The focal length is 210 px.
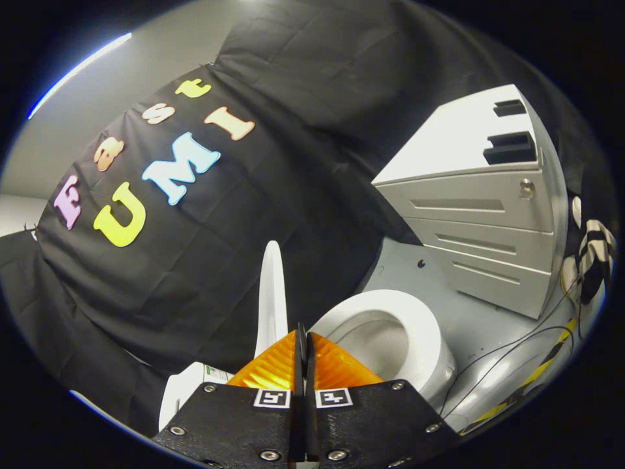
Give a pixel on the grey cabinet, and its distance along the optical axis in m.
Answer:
[484, 215], 0.255 m

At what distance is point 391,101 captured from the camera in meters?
0.711

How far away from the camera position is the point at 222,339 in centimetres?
86.3

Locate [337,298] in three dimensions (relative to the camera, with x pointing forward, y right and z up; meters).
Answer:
(1.116, 0.139, -0.402)

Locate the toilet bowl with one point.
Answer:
[386,339]

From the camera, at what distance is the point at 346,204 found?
3.970 feet

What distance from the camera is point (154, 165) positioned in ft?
2.743

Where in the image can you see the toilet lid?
[271,296]

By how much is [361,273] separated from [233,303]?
73.0 cm

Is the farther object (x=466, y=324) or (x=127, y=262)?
(x=127, y=262)

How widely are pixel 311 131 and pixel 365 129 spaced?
315mm

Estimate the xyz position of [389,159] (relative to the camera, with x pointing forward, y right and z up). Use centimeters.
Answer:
(97.4, 39.1, 44.0)

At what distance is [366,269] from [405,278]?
341 mm

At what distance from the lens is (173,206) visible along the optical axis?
86.2 cm

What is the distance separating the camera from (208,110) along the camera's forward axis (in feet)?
3.116

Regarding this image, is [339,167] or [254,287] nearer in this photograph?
[254,287]

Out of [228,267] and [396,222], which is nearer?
[228,267]

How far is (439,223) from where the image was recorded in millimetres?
388

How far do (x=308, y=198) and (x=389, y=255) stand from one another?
56.6 cm

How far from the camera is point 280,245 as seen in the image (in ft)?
3.344
